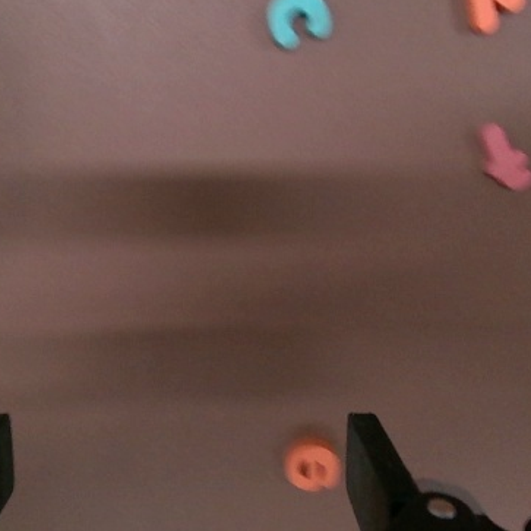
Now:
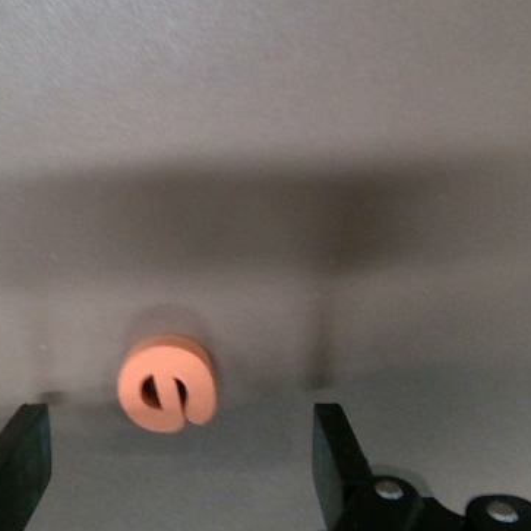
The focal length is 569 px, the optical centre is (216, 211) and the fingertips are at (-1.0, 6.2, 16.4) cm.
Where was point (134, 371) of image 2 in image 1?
[293, 458]
